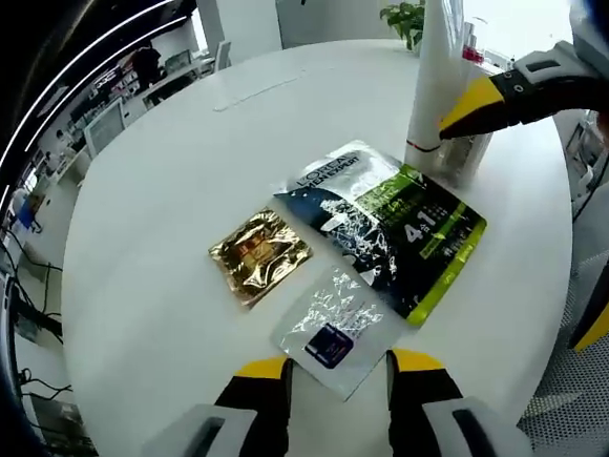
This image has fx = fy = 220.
Planning a pinch grasp on the gold sachet located at <259, 252>: how wide is it?
That'd be about 6.4 cm.
If I drew a straight line from the green panel located at <394, 227> to the tall white tube located at <436, 74>, how long would it be?
12.3 cm
So how far is the dark blue label located at <331, 329> from the white table located at <177, 178>?
Approximately 26.0 cm.
